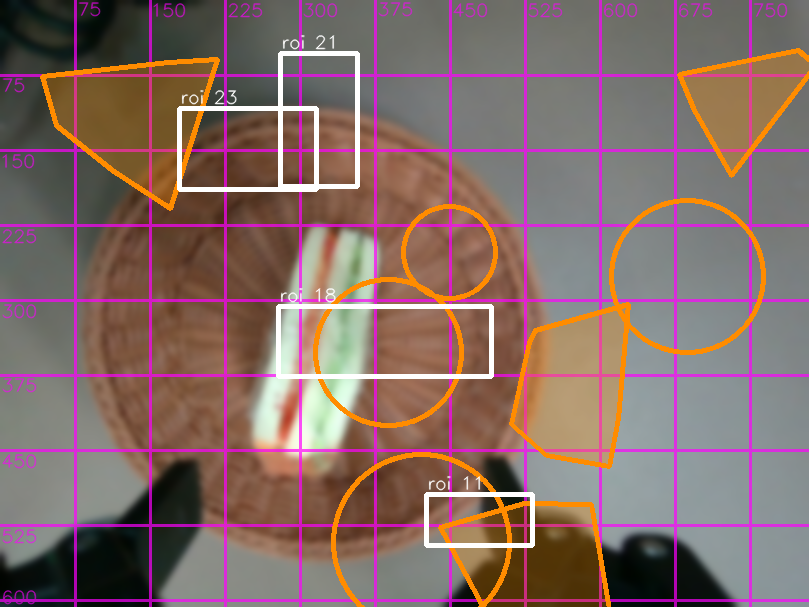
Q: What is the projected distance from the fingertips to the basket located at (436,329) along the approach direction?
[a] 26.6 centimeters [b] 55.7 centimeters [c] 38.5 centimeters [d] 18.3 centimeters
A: d
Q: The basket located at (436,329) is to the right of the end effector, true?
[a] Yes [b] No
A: a
